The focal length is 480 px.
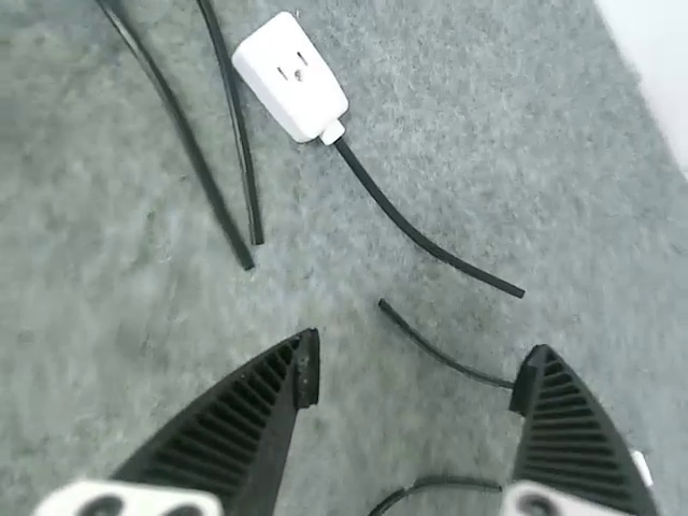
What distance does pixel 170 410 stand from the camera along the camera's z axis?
0.209m

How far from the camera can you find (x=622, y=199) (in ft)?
1.046

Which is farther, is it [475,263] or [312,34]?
[475,263]

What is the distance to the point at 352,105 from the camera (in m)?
0.245

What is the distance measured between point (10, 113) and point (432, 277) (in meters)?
0.202

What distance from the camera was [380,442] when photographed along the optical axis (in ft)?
0.811

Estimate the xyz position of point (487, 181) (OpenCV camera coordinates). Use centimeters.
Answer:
(7.6, -4.4, 27.7)

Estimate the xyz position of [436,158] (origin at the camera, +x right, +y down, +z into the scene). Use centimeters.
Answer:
(4.5, -5.4, 26.4)

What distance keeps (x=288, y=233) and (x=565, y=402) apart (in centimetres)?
15.5

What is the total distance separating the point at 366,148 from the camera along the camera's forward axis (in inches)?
9.73

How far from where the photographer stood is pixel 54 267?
19.2 cm

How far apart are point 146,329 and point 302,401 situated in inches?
4.54

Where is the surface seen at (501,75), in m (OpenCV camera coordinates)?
(0.085, -0.106, 0.282)

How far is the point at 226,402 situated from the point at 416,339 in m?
0.169

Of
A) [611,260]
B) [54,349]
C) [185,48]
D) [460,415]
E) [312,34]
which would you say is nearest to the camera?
[54,349]

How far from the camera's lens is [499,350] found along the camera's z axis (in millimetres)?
277

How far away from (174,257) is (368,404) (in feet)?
0.387

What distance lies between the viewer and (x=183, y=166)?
0.212 m

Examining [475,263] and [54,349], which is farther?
[475,263]

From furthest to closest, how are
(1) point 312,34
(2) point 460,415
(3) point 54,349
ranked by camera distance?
(2) point 460,415 → (1) point 312,34 → (3) point 54,349

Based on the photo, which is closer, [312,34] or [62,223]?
[62,223]

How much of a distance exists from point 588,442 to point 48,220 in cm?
19.8

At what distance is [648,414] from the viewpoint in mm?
325
